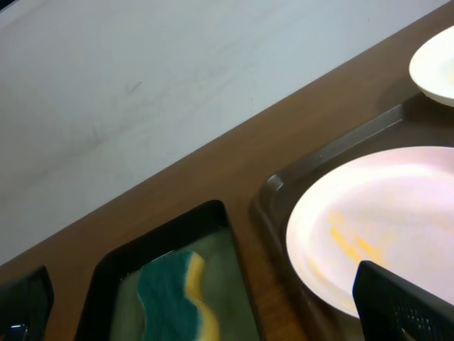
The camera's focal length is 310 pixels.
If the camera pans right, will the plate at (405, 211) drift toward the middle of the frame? yes
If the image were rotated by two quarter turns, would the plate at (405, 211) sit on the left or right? left
